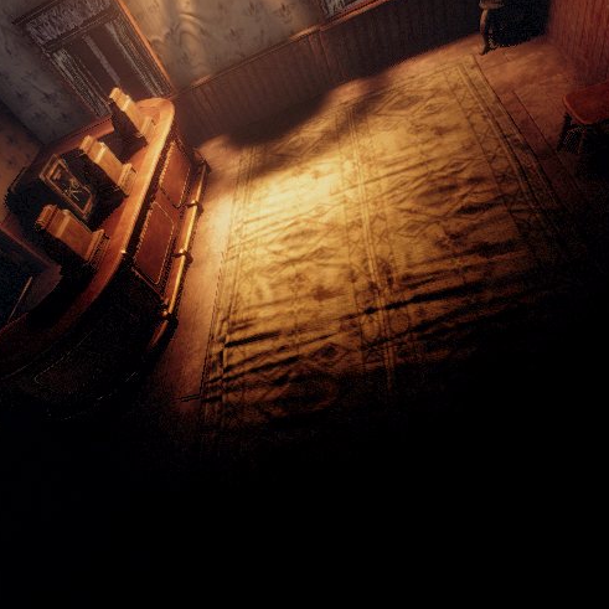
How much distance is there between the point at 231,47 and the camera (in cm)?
619

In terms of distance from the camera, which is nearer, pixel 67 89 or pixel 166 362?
pixel 166 362

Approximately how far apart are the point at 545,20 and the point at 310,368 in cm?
527

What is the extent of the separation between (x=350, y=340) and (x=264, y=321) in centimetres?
97

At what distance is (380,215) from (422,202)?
1.46ft

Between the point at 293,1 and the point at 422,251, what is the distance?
4.33 meters

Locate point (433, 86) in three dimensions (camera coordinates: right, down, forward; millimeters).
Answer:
(1713, -2873, 5467)

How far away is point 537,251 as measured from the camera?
3343 mm

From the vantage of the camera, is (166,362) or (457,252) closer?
(457,252)

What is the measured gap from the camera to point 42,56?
6.19 m

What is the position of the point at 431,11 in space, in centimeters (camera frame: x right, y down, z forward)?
(177, -405, 582)

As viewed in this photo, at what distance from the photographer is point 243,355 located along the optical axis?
3.85 meters

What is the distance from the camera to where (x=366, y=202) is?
453 centimetres

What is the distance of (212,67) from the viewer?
251 inches

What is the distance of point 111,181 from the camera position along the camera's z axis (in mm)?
4605

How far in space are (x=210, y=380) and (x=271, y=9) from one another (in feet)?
17.2

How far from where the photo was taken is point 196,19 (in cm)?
592

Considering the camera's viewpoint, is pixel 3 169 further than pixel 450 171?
Yes

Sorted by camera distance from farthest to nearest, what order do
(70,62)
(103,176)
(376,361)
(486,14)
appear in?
(70,62), (486,14), (103,176), (376,361)

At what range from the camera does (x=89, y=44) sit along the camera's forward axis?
20.2 ft

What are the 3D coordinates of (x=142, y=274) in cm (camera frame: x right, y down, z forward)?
(-175, -31, 434)

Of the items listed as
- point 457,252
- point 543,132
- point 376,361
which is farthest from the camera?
point 543,132

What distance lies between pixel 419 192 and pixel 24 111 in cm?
671
